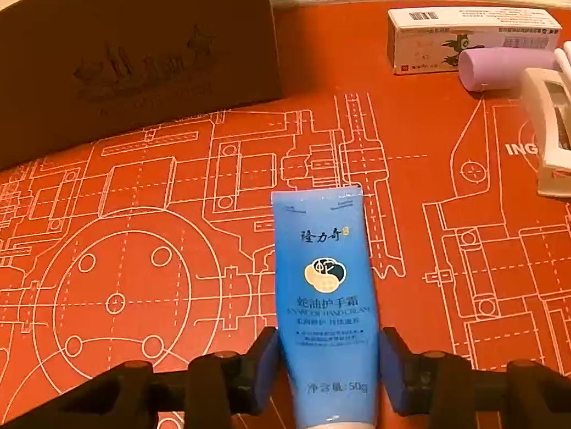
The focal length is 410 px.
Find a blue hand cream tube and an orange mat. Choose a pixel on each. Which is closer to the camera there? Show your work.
Blue hand cream tube: at (325, 284), depth: about 16.3 cm
Orange mat: at (123, 273), depth: about 19.4 cm
Depths: 16.3 < 19.4
Closer to the camera: blue hand cream tube
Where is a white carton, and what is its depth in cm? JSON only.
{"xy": [469, 34], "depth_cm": 23.8}
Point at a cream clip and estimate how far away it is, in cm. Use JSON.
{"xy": [556, 135], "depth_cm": 19.1}
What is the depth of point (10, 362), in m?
0.167
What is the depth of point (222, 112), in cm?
24.9
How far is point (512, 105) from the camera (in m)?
0.242
